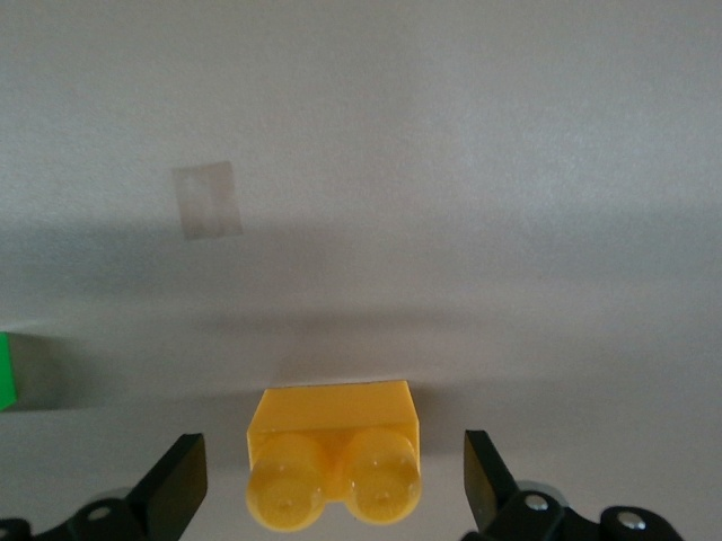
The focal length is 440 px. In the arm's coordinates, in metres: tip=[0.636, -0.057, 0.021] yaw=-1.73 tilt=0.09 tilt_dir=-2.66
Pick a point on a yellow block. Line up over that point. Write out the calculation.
Yellow block: pixel (335, 452)
Going straight down, the gripper lands at: (337, 440)
Gap right in the picture ≈ -0.001 m
Gap up in the picture ≈ -0.002 m
Picture right, in the arm's axes = (cos(yaw), sin(yaw)) = (cos(-1.73), sin(-1.73)) = (-0.159, -0.987)
Picture up, in the arm's axes = (-sin(yaw), cos(yaw)) = (0.987, -0.159)
Move = gap right · picture right + gap up · picture up = -0.001 · (-0.159, -0.987) + (-0.002) · (0.987, -0.159) = (-0.002, 0.001) m
New position = tip + move = (0.636, -0.057) + (-0.002, 0.001) = (0.634, -0.056) m
Distance to move = √((-0.002)² + 0.001²) = 0.002 m
Lined up before the move (within 0.02 m)? 0.002 < 0.02, so yes
